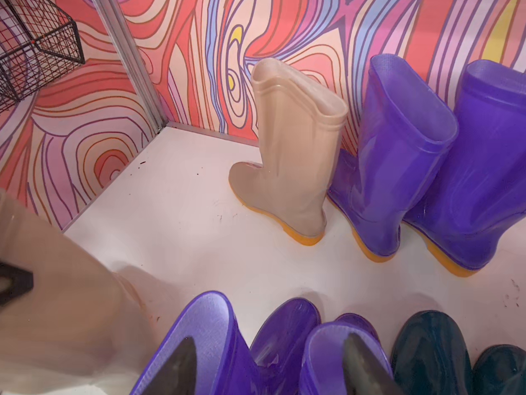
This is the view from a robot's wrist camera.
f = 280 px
If crop_x is updated from the beige boot located at x=282, y=188's center x to the purple boot located at x=379, y=183's center x, does the crop move toward the left or right? Right
Imagine showing someone this image flipped left-to-right; which object would they see farther right, the purple boot located at x=379, y=183 or the beige boot located at x=282, y=188? The beige boot
